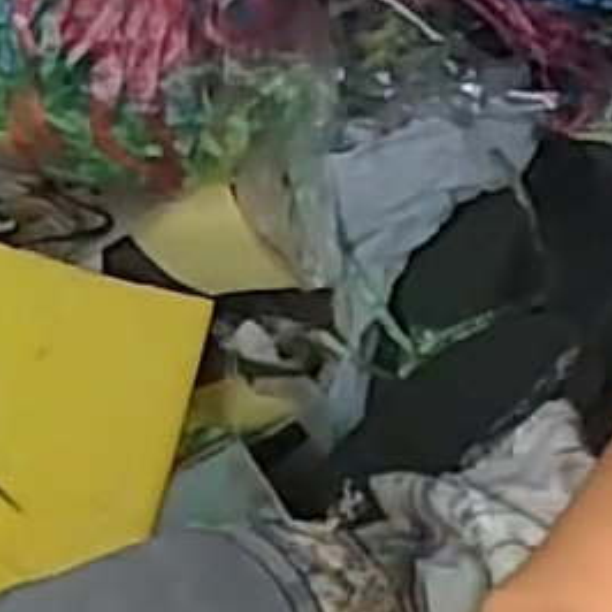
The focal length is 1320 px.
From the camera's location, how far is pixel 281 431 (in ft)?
3.094

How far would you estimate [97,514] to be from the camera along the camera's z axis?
80.3 cm

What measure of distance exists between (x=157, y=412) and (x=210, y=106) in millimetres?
203

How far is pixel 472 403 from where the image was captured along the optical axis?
36.86 inches

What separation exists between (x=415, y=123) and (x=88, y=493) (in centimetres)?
33.6

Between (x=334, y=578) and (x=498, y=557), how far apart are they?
0.186 ft

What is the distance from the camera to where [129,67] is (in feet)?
2.762

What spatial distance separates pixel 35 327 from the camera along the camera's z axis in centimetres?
84.6

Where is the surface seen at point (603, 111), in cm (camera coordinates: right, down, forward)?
(21.7, -14.4, 99.0)

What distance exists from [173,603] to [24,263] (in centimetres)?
48.4

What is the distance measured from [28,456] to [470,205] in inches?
14.90

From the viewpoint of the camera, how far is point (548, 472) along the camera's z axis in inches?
18.62

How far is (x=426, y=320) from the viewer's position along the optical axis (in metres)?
0.982

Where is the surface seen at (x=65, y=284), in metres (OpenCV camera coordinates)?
(-0.159, -0.014, 0.862)

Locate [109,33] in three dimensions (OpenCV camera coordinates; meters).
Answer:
(-0.125, -0.174, 0.823)

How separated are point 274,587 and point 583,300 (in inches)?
22.29

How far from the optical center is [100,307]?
86.2 centimetres

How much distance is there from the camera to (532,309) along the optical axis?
3.109 feet
